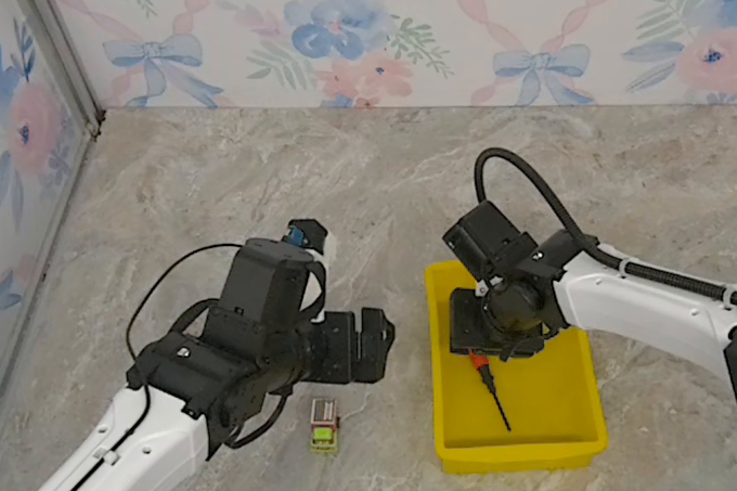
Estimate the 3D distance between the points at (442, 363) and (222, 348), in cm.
32.2
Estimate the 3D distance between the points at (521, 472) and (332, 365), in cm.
29.1
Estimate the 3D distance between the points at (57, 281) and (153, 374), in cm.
56.1
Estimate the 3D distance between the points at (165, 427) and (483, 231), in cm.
35.3
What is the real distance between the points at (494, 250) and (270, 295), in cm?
23.8
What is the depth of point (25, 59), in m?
1.09
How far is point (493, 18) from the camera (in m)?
1.14
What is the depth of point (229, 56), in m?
1.18
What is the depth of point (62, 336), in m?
0.99
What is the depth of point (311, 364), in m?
0.71
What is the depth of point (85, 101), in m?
1.22
